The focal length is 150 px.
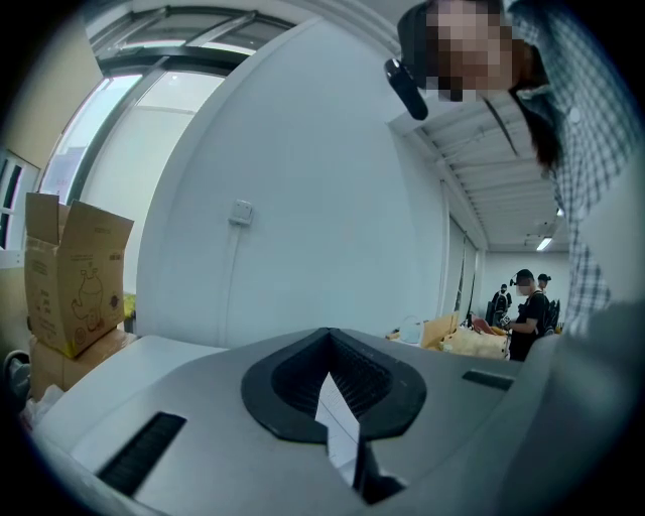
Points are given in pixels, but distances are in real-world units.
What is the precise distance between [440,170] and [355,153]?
1253 mm

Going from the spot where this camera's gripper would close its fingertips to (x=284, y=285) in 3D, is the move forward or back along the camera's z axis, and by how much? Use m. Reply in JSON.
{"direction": "forward", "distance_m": 0.505}

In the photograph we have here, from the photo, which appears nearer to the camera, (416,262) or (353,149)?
(353,149)

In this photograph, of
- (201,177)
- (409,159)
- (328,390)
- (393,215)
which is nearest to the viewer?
(328,390)

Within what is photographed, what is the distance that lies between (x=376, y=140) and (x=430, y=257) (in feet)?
3.490

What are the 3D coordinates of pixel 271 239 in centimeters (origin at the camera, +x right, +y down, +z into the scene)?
(-21.3, -7.4, 58.9)

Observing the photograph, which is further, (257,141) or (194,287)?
(257,141)

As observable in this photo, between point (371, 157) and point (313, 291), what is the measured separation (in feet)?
2.880

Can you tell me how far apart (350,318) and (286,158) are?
85.0 centimetres

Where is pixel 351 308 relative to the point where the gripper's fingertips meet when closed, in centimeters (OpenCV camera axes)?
(13.3, 21.8, 66.6)

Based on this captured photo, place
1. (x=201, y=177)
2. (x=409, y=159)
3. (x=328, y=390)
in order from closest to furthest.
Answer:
1. (x=328, y=390)
2. (x=201, y=177)
3. (x=409, y=159)

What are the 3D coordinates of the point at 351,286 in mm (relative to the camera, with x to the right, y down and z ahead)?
(137, 150, 772)

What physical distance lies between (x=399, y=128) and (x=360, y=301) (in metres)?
1.369

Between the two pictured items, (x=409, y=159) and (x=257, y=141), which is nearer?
(x=257, y=141)

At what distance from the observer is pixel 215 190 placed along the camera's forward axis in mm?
477

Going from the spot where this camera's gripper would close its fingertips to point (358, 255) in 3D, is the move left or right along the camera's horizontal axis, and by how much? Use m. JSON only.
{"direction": "right", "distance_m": 0.169}

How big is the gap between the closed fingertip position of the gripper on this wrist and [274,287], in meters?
0.534

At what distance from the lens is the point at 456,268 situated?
2.137 m

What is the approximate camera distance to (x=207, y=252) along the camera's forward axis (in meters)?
0.474

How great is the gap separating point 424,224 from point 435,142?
94.8cm

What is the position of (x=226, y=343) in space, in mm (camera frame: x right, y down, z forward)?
(-390, 340, 495)

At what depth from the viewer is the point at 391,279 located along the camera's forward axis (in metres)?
0.927

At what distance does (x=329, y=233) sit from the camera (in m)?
0.706

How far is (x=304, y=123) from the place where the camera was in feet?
2.074

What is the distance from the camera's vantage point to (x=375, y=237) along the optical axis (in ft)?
2.793

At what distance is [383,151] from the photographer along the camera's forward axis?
0.902 metres

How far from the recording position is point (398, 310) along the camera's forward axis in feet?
3.214
